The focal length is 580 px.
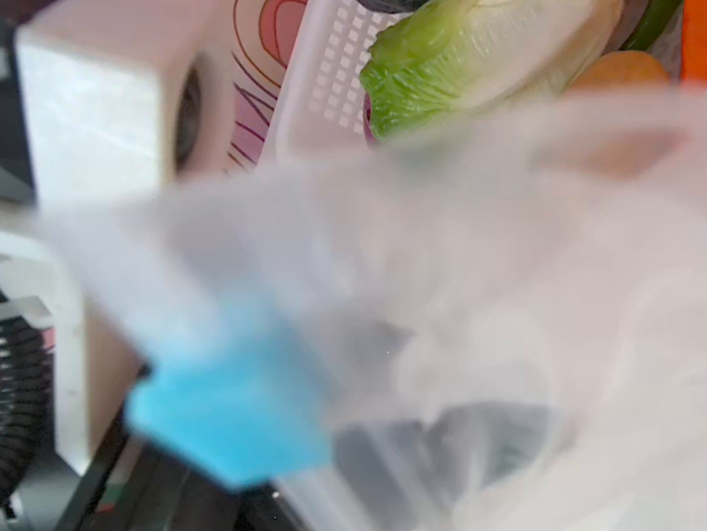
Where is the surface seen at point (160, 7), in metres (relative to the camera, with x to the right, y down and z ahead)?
(-0.030, -0.038, 0.101)

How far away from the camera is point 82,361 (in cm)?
11.5

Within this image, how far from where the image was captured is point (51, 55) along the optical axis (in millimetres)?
86

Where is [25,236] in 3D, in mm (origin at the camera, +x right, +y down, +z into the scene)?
(-52, -4, 103)

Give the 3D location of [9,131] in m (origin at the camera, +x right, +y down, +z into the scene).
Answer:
(-0.048, -0.018, 0.092)

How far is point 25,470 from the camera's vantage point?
13.8cm

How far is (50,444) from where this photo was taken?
14.4cm

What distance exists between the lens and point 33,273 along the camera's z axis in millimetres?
124

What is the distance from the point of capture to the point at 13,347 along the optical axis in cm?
13.8

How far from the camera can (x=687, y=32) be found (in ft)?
0.972

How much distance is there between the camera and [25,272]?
125mm

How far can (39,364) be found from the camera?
0.459 ft
